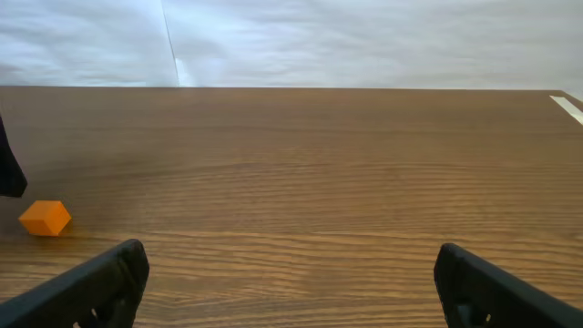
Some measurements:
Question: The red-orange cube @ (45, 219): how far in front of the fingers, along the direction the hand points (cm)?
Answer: 15.8

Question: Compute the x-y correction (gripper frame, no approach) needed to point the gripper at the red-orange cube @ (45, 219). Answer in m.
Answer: 0.248 to the left; 0.112 down

